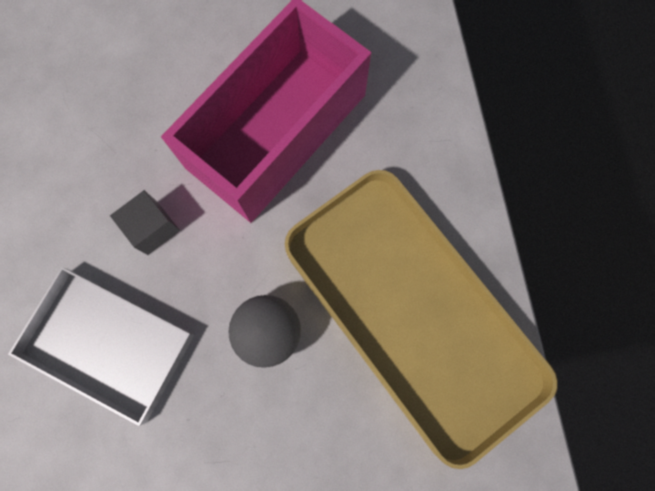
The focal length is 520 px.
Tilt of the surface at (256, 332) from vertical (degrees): 83 degrees
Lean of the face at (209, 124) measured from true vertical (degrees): 0 degrees
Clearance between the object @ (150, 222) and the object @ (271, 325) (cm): 9.0 cm
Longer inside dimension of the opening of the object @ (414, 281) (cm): 22.8 cm
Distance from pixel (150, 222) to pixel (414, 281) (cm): 22.4 cm
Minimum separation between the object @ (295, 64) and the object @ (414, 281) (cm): 3.4 cm
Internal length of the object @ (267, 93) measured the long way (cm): 14.5 cm
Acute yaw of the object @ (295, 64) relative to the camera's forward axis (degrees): 40 degrees
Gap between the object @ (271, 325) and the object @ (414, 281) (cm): 2.2 cm
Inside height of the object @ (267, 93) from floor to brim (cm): 6.4 cm
